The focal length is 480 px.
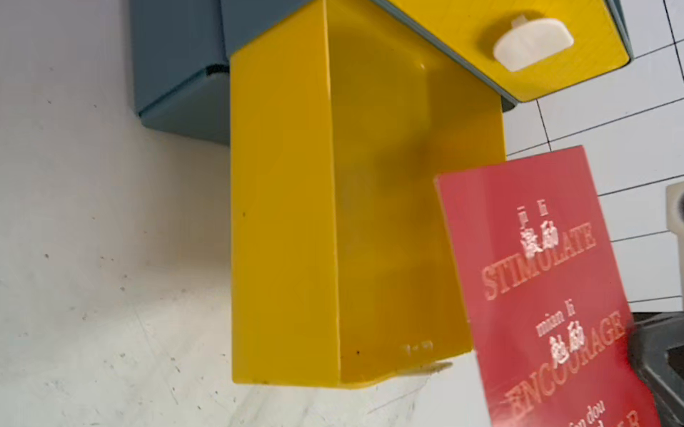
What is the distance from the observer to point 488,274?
15.3 centimetres

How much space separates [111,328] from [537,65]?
254mm

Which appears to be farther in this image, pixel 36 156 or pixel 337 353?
pixel 36 156

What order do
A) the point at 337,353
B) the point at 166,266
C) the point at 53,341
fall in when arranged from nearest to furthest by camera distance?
the point at 337,353 < the point at 53,341 < the point at 166,266

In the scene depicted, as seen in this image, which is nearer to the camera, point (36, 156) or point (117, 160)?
point (36, 156)

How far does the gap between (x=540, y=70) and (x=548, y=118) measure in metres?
0.378

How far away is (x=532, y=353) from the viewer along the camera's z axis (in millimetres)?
158

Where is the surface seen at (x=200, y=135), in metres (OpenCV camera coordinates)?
(-0.080, -0.042, 0.290)

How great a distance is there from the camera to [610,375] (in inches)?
7.12

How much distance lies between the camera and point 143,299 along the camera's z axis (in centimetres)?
25.2

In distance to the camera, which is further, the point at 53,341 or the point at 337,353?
the point at 53,341

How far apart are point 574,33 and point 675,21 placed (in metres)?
0.399

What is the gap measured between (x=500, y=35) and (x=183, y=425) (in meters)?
0.241

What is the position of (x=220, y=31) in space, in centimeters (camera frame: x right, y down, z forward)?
(-5.3, -7.6, 22.3)

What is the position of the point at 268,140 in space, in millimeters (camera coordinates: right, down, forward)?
(-28, -27, 193)

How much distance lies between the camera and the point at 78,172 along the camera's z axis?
0.242m

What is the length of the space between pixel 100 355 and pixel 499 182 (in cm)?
19.0

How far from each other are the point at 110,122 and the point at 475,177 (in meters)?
0.193

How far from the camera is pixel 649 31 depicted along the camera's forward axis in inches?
20.67

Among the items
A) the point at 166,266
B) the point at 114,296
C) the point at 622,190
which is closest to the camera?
the point at 114,296

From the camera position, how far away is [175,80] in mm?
240

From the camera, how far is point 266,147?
0.636 feet

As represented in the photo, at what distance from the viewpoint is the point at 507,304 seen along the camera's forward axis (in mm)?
156
